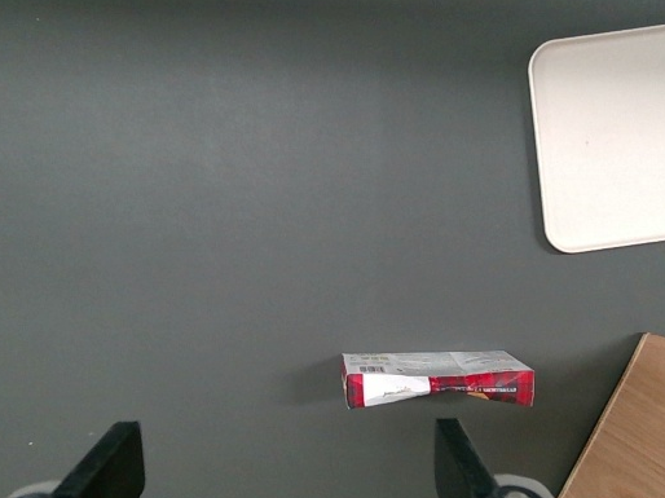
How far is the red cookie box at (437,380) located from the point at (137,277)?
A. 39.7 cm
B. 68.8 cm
A.
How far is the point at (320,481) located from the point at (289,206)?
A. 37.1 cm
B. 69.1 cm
A.
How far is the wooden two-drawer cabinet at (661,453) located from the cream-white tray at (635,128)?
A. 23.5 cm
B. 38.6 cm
B.
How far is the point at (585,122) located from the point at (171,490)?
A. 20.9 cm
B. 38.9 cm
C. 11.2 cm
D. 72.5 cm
D.
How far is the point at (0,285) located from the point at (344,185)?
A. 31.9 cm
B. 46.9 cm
B.
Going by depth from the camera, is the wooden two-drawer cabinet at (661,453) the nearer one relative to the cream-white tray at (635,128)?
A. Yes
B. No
A.
